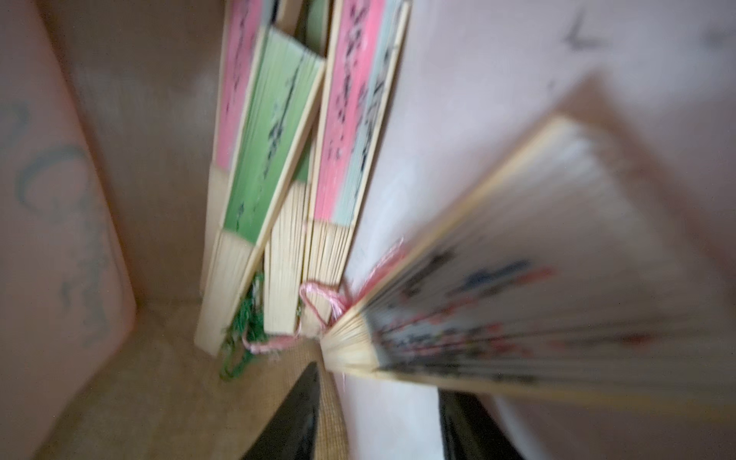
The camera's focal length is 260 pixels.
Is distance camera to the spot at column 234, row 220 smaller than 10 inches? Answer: yes
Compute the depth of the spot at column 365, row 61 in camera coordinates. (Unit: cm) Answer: around 10.5 centimeters
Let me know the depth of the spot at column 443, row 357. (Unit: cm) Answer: around 8.9 centimeters
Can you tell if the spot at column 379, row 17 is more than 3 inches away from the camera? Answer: yes
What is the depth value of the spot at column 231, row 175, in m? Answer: around 0.142 meters
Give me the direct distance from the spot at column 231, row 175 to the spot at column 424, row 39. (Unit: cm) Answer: around 11.4 centimeters
